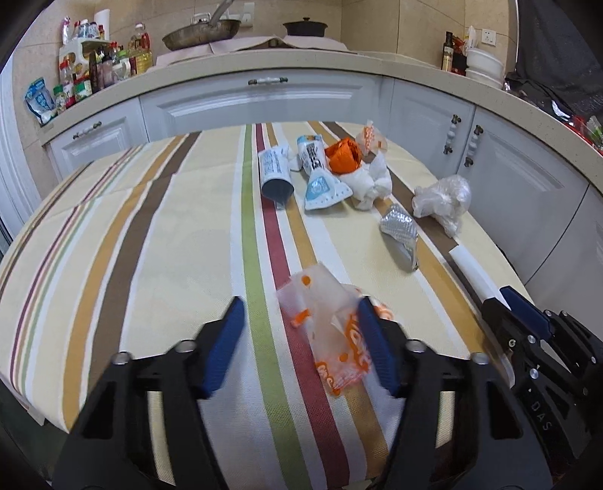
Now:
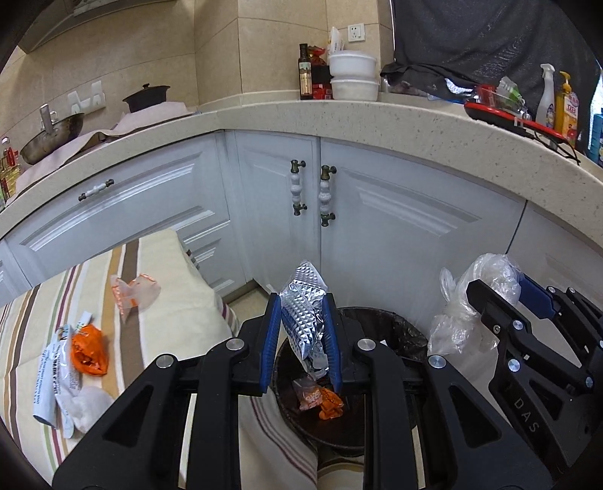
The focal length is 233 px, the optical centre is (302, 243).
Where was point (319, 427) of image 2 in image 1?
hidden
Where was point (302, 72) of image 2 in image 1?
[446, 54]
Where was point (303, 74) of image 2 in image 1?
[446, 57]
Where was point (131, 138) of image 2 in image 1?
[311, 52]
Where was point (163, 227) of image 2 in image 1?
hidden
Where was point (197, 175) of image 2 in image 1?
[354, 102]
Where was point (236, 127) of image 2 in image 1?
[403, 77]
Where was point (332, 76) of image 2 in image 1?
[467, 66]
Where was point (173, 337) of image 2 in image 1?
[414, 171]
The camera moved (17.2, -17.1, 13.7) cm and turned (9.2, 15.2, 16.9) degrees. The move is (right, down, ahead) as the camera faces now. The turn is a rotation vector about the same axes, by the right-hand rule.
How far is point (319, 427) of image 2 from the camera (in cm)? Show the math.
Match in image 1: hidden, so can't triangulate
Depth ≈ 30.0 cm
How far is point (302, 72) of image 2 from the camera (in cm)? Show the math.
Match in image 1: (446, 54)
Lens distortion: too large to triangulate
Depth ≈ 66.7 cm
